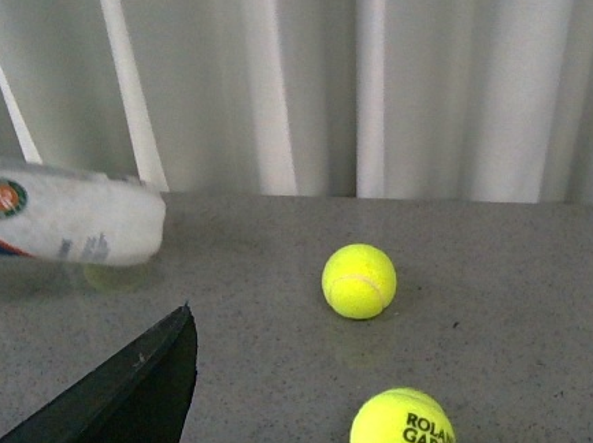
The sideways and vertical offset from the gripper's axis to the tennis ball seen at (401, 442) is 1 centimetre right and 22 centimetres down.
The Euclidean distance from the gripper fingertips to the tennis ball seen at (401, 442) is 26 centimetres.
